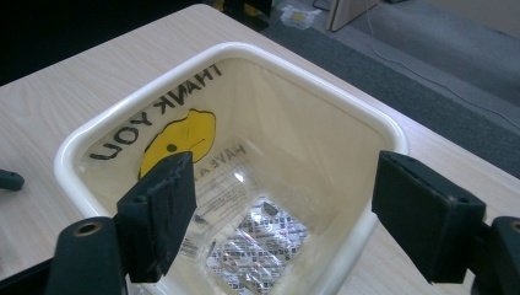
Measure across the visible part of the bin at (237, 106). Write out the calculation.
Physical span: about 16.0 cm
Opposite edges: (113, 106), (376, 222)
Span in pixels = sqrt((376 - 113)^2 + (222 - 106)^2) = 287 px
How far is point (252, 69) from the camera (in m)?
0.214
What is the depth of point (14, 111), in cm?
34.6
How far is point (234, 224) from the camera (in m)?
0.267
